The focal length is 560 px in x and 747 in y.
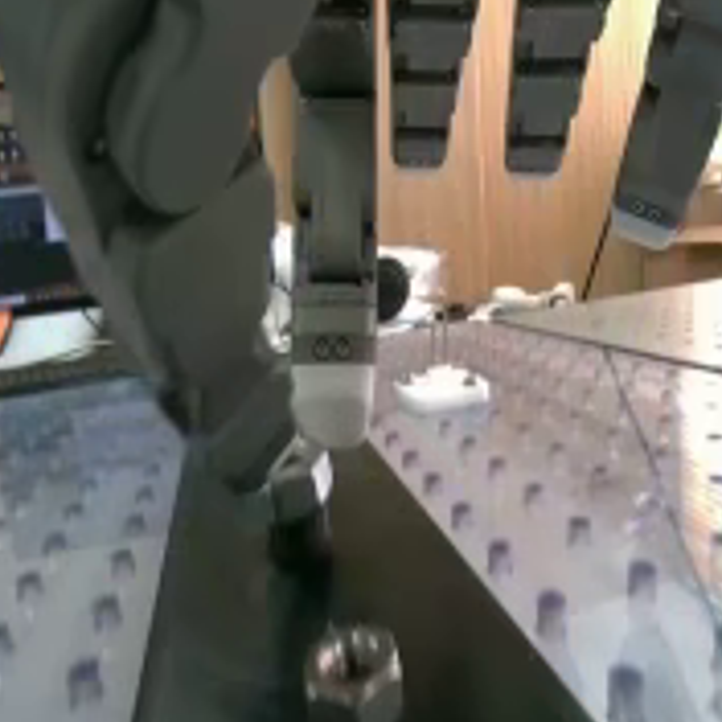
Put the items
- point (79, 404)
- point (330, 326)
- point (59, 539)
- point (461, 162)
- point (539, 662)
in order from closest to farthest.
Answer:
point (539, 662), point (330, 326), point (59, 539), point (79, 404), point (461, 162)

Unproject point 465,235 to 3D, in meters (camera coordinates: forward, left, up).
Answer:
(2.852, -0.538, 0.485)

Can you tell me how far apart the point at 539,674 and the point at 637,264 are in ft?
11.598

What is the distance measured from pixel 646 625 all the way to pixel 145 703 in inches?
3.85

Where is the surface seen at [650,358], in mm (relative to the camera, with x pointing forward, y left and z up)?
(313, -167, 1)

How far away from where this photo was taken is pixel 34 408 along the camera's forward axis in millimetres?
404

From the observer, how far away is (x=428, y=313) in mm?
1100

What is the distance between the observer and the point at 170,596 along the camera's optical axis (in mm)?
135

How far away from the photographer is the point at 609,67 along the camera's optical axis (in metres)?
3.045

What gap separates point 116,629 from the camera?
141 millimetres

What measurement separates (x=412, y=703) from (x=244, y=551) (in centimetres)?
6.9

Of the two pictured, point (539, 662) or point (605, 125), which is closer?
point (539, 662)

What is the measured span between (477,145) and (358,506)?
2.884 metres

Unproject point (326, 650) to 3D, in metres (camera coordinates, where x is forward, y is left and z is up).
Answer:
(0.083, 0.005, -0.032)

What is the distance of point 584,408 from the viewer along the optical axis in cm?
24.8

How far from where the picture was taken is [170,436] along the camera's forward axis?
295 millimetres

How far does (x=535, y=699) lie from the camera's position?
9.0 cm

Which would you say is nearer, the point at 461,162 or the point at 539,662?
the point at 539,662

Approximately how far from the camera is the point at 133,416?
0.347 meters

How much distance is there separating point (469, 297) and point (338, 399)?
2.769 metres

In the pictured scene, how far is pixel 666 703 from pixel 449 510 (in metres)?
0.083

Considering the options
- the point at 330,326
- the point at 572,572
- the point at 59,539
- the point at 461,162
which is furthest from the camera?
the point at 461,162

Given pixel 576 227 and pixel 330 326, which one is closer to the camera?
pixel 330 326
